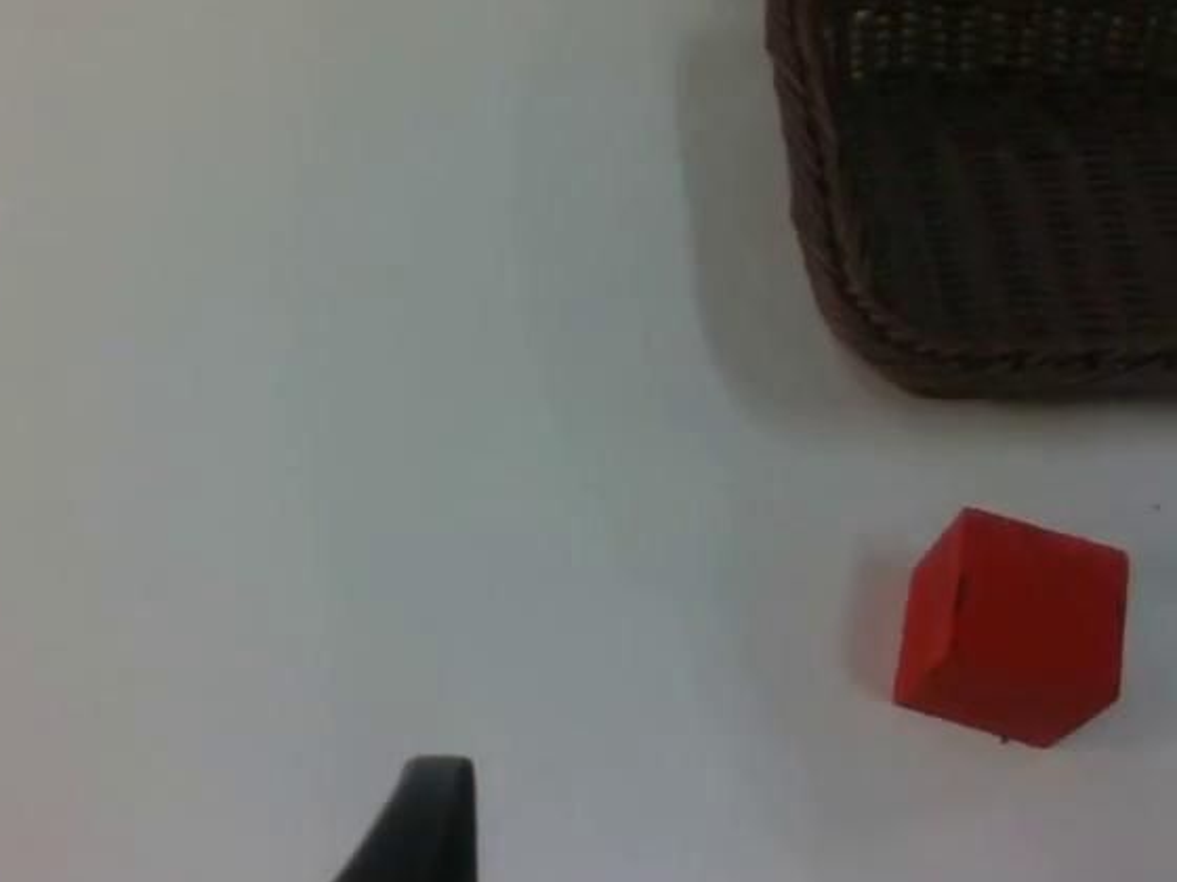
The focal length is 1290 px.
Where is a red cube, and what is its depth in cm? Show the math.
Position in the image: (1009, 624)
Endpoints: (906, 600), (1123, 661)
Size in pixels = √((1123 - 906)² + (661 - 600)²) = 225 px
Physical size ≈ 6.7 cm
Distance from the camera = focal length · physical size / size in pixels = 1290 · 6.7 / 225 = 38.4 cm
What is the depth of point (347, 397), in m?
0.45
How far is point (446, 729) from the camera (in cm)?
39.4
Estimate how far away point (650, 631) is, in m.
0.41
